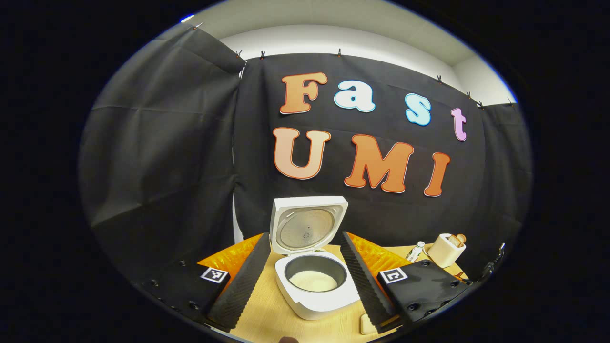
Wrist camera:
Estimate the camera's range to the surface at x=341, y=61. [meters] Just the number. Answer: 0.719
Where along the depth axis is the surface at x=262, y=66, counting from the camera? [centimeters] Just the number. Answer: 82.2
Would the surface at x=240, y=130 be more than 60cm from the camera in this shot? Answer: Yes
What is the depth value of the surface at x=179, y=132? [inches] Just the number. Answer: 20.2
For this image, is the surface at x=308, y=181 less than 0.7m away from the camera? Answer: No
